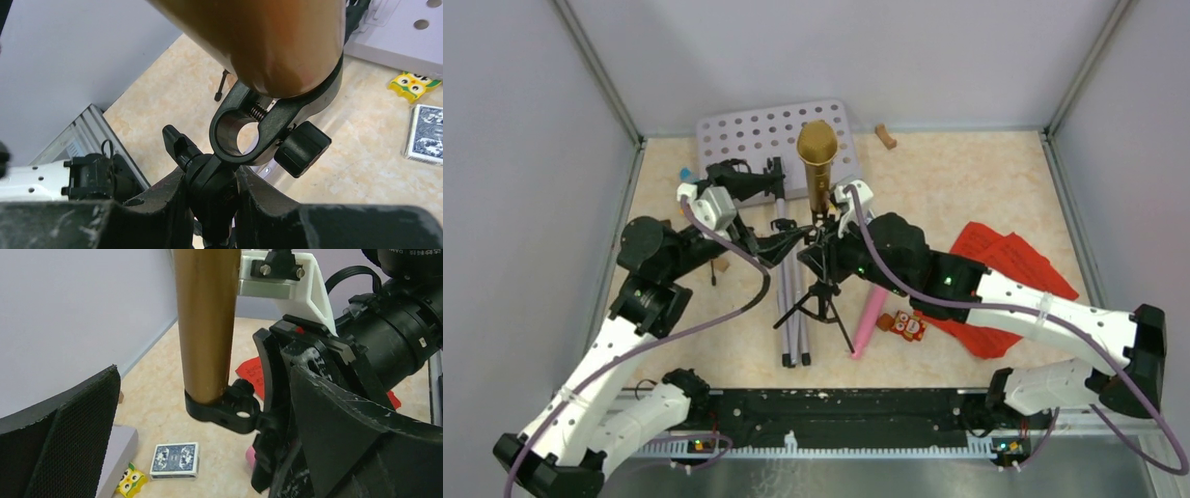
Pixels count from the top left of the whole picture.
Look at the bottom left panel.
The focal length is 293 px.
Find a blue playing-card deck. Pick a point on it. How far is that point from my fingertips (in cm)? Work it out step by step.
Where the fingertips would meet: at (205, 373), depth ≈ 14.9 cm
Blue playing-card deck: at (175, 459), depth ≈ 55.7 cm
Forward = object depth - fingertip depth = 55.7 - 14.9 = 40.8 cm
Right of the fingertips ≈ -5.6 cm
Down from the fingertips ≈ 21.8 cm
Distance = √(forward² + right² + down²) = √(40.8² + (-5.6)² + 21.8²) = 46.6 cm
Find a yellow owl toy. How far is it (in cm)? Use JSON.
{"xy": [131, 481], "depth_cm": 54.0}
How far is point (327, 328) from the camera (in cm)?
16.9
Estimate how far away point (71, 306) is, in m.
0.696
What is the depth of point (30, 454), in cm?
7.2
